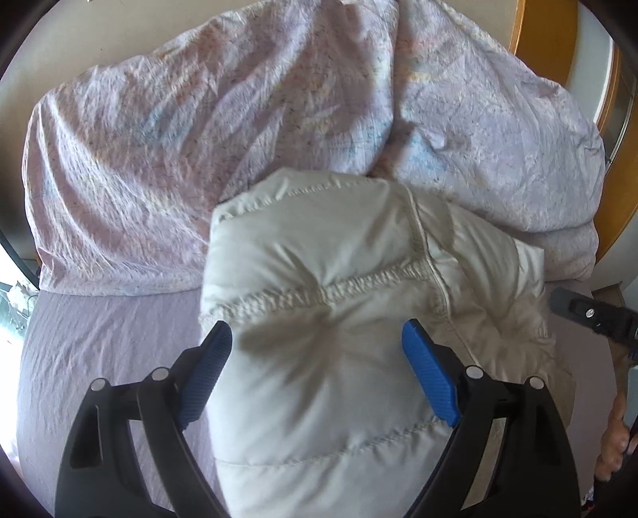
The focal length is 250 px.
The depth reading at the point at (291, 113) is 18.9 centimetres.
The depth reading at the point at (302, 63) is 16.5 centimetres.
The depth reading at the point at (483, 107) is 17.5 centimetres.
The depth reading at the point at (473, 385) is 6.1 centimetres.
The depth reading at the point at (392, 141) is 22.3 centimetres.
